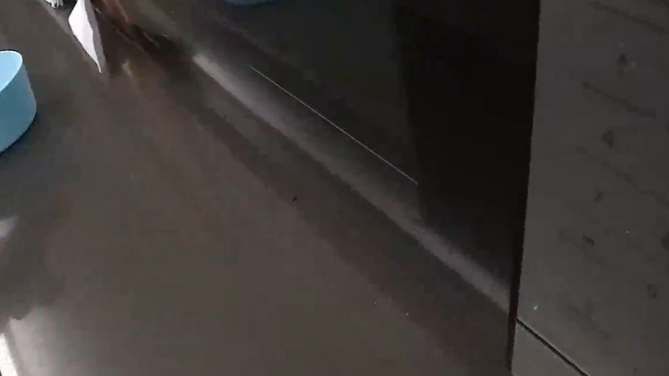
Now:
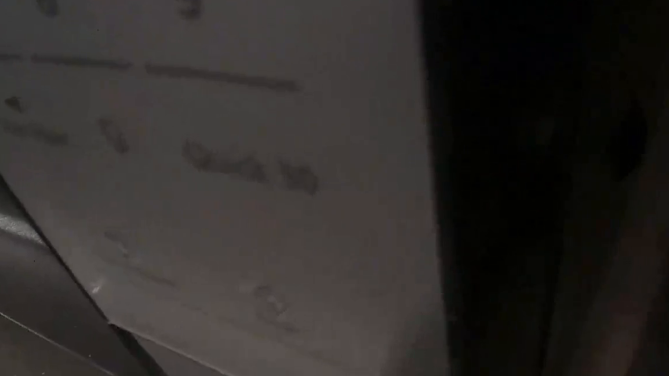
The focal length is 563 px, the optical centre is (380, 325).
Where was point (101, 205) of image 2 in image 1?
[601, 295]
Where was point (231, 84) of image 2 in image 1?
out of view
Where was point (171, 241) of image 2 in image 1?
[637, 330]
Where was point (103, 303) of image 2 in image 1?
[528, 312]
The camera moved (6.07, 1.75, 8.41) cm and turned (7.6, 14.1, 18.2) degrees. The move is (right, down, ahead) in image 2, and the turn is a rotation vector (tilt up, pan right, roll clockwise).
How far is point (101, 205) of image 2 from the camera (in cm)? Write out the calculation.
Same point in image 1: (601, 295)
Lens distortion: too large to triangulate
Depth by eye ≈ 8.0 cm
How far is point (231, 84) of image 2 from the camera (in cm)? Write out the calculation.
Same point in image 1: out of view, so can't triangulate
Depth by eye ≈ 4.9 cm
